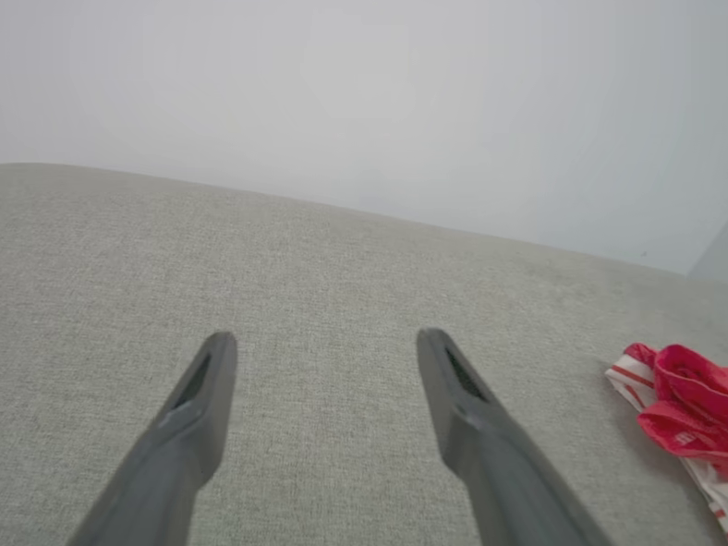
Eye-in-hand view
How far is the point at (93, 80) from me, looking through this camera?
21.0 inches

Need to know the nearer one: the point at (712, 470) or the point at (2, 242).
The point at (712, 470)

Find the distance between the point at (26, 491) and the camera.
6.9 inches

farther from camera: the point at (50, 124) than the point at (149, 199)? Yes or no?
Yes

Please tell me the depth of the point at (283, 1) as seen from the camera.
20.3 inches

